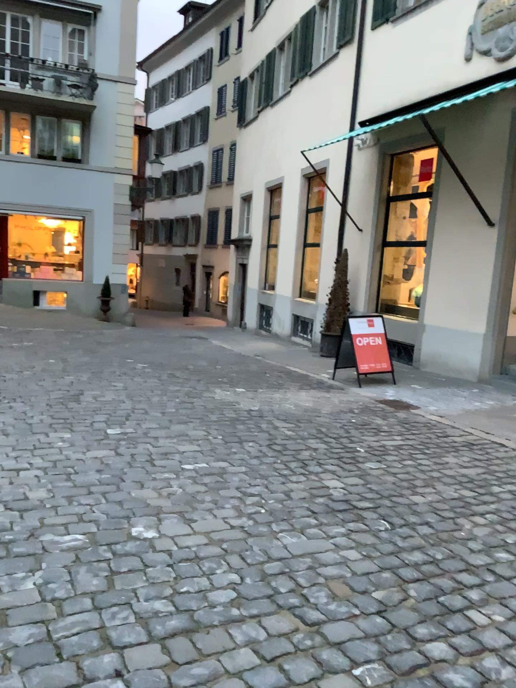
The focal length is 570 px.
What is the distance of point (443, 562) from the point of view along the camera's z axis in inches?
109

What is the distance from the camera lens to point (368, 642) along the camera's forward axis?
2.09 m

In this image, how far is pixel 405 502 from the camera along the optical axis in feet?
11.5

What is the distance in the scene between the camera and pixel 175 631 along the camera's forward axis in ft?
6.64

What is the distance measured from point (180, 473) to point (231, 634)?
169 cm

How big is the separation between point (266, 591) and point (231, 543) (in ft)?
1.44

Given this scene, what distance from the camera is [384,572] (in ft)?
8.52

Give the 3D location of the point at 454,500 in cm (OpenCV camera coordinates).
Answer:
(126, 105, 364)

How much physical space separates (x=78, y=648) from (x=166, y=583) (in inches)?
19.8

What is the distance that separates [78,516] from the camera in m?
2.87

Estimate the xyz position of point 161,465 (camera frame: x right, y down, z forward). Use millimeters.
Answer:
(-638, 856, 3787)

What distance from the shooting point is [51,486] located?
10.6 feet

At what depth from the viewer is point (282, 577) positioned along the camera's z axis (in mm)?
2477

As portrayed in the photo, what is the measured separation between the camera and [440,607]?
7.72 feet

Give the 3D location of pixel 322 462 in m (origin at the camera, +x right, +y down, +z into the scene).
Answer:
(0.48, 0.93, 4.18)
